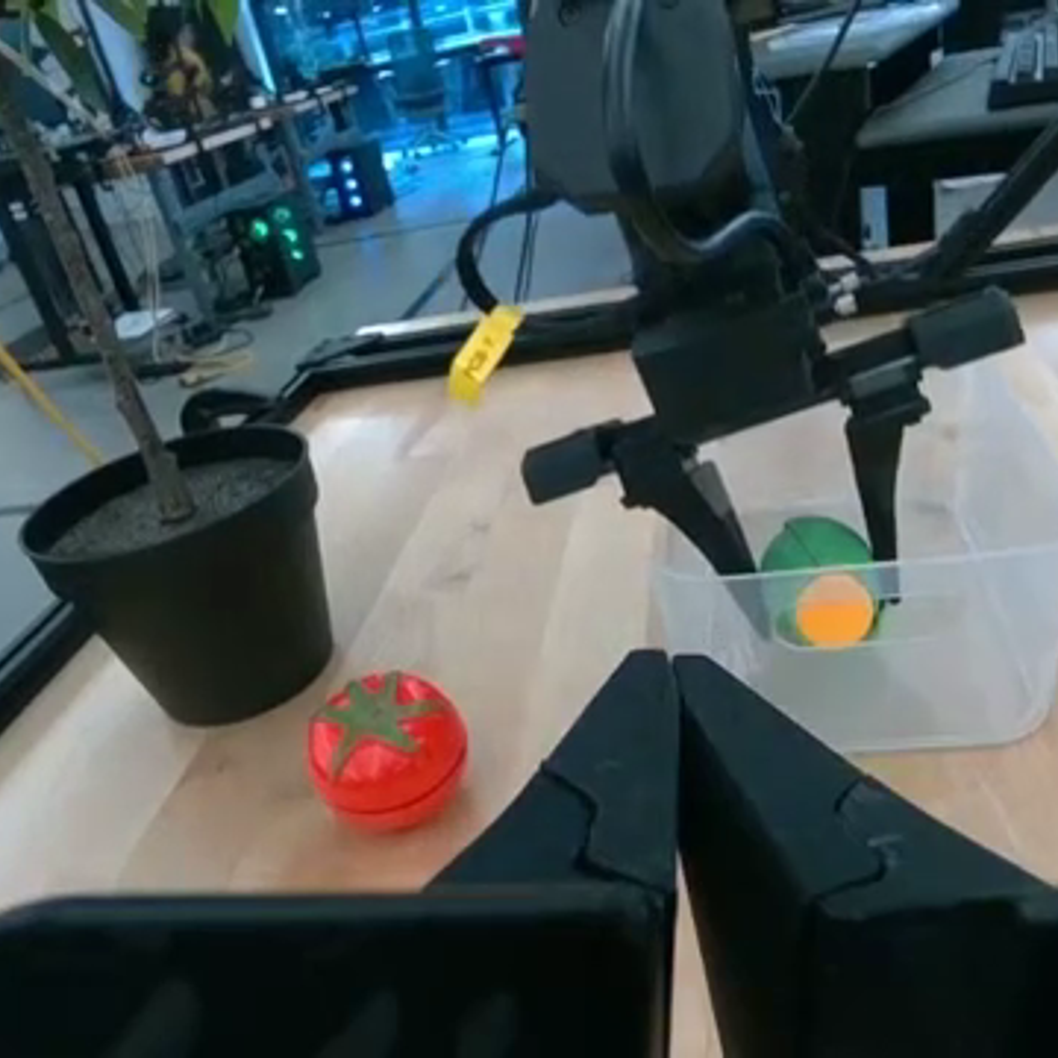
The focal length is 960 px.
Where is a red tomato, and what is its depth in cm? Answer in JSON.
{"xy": [386, 724], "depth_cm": 32.4}
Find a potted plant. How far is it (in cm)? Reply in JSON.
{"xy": [168, 542], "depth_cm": 35.2}
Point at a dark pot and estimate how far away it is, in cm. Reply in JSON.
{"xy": [204, 603], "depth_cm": 37.2}
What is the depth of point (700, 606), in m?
0.293
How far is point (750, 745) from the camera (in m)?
0.081
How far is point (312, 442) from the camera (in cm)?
69.5
